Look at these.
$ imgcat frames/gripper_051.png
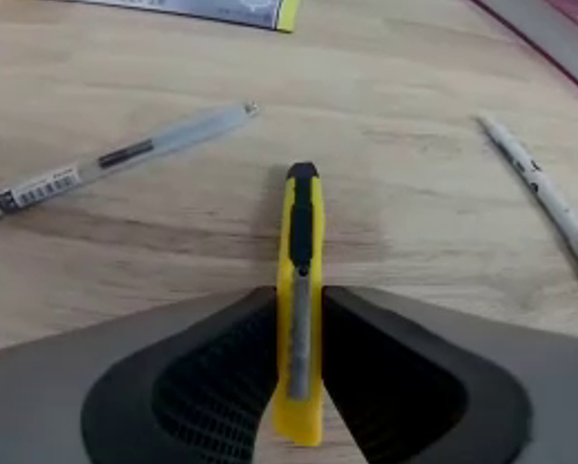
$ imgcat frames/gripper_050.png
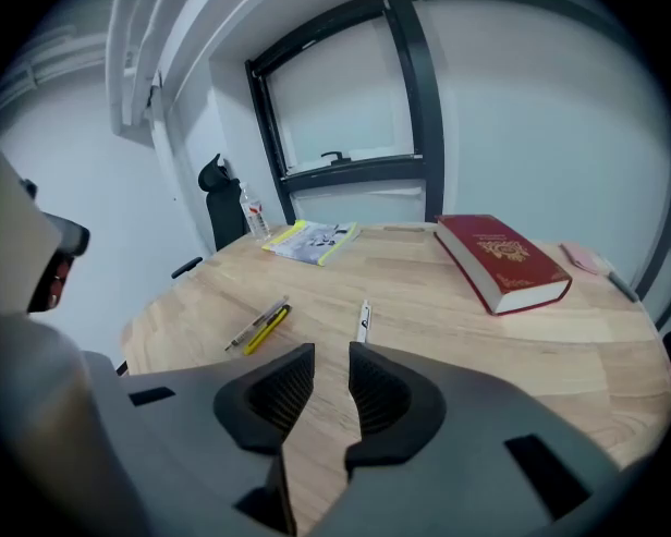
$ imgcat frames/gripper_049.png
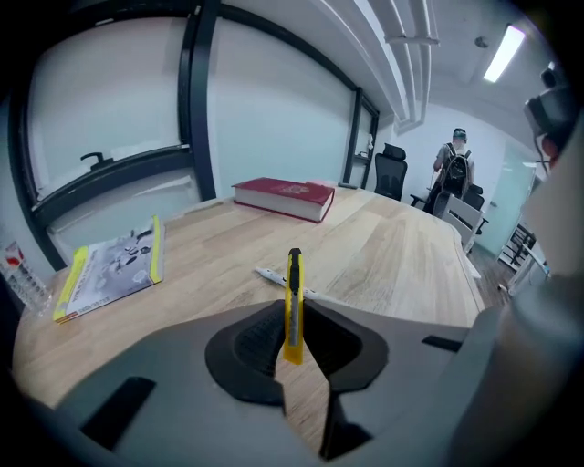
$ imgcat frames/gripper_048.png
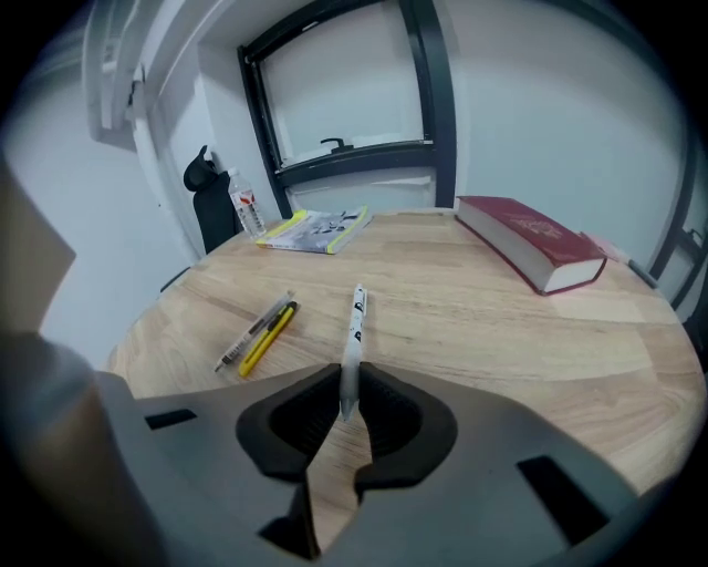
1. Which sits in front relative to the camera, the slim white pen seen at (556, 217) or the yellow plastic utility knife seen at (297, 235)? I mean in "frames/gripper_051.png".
yellow plastic utility knife
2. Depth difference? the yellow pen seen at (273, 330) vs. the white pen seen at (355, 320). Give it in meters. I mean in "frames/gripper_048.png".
0.040
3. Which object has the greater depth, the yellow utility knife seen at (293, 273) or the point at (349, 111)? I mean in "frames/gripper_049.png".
point at (349, 111)
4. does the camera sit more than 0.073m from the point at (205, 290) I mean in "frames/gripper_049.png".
yes
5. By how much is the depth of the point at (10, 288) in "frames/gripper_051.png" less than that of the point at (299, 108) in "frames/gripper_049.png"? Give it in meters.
0.751
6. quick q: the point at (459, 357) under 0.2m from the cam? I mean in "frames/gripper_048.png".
yes
